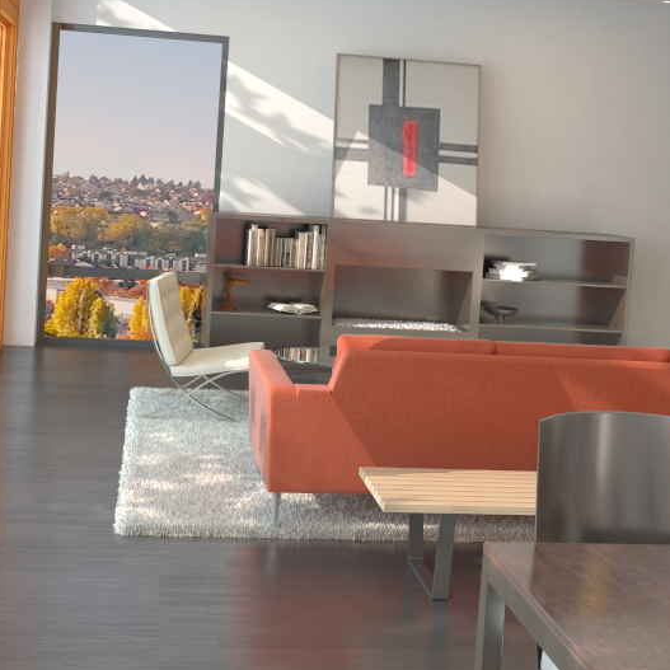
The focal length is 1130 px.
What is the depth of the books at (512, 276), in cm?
912.2
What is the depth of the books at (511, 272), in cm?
912.0
